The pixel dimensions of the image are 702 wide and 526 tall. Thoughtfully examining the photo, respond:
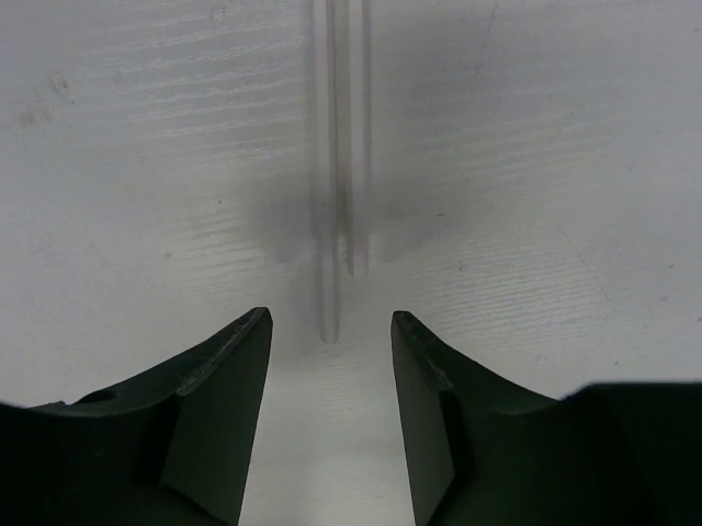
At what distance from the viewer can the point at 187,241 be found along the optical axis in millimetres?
156

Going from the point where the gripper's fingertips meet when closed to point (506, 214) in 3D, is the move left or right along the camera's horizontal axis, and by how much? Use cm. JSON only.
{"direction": "right", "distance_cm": 6.4}

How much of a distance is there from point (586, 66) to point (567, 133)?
0.067 ft

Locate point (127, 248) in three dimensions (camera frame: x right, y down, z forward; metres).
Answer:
(-0.080, -0.008, 0.157)

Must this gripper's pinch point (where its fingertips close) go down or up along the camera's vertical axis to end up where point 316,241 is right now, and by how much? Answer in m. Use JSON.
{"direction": "up", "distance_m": 0.027}

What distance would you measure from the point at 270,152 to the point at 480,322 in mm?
113

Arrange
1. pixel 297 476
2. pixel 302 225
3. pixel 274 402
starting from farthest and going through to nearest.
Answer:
pixel 297 476 > pixel 274 402 > pixel 302 225

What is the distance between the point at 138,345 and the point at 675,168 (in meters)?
0.22

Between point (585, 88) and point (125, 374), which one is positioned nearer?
point (585, 88)

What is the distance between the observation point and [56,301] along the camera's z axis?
0.17 meters

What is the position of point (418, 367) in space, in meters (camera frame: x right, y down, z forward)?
(0.016, 0.022, 0.094)

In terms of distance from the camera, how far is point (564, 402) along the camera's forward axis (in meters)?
0.04

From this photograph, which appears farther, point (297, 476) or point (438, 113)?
point (297, 476)

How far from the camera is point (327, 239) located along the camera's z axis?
15.9 cm

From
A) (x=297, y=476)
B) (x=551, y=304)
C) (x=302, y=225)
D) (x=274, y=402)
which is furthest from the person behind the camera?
(x=297, y=476)

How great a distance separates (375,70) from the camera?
0.13 metres

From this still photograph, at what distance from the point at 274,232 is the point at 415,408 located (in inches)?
3.33

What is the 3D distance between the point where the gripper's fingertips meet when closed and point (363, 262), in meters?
0.03

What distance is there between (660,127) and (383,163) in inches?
3.70

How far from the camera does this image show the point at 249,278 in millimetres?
167

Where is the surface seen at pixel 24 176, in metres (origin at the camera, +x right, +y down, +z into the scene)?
(-0.106, -0.031, 0.140)

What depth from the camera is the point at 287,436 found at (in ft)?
0.73

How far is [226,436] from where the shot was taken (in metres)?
0.10

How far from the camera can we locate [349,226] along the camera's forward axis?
15.7cm

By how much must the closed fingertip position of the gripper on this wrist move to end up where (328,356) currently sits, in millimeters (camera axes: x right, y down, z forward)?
(-3, 22, 42)

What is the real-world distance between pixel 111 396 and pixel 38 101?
105 millimetres

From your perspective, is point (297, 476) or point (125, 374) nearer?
point (125, 374)
